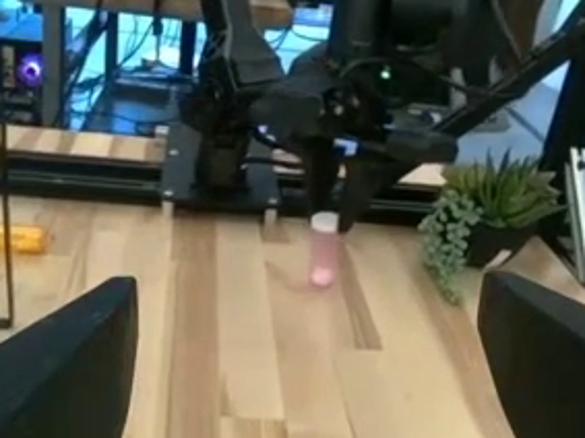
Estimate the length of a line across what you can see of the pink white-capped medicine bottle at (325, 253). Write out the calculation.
True span ≈ 6.8 cm
Endpoints: (325, 213), (325, 286)
Span in the image = 286 − 213 = 73 px
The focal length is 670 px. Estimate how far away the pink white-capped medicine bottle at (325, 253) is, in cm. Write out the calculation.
Distance = focal length × true span ÷ span in the image = 670 × 6.8 ÷ 73 = 62.4 cm
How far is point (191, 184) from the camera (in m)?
0.71
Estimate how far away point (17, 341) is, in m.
0.08
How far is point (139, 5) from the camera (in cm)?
190.4
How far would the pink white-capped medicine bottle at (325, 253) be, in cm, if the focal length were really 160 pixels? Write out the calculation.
Distance = focal length × true span ÷ span in the image = 160 × 6.8 ÷ 73 = 14.9 cm
